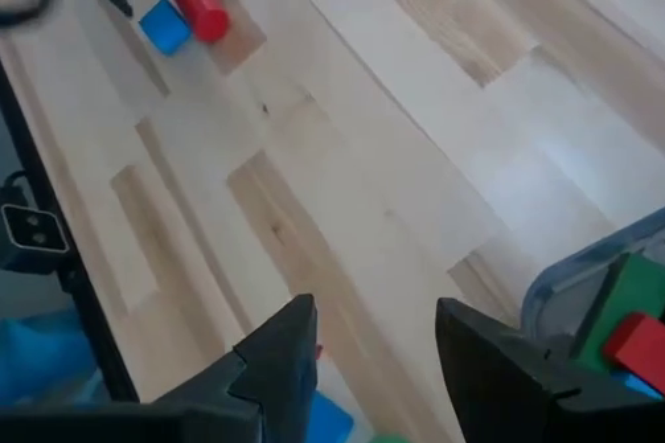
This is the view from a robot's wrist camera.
- If you numbered the green block at (637, 290) and the blue block at (332, 422) from left to right, which would get number 1: the green block at (637, 290) or the blue block at (332, 422)?
(A) the green block
(B) the blue block
- (B) the blue block
- Suppose a hand passes sideways just in front of the lens, blocking the blue block at (332, 422) earlier than the green block at (637, 290). From which side, left or right, did it enter?
(A) left
(B) right
- (A) left
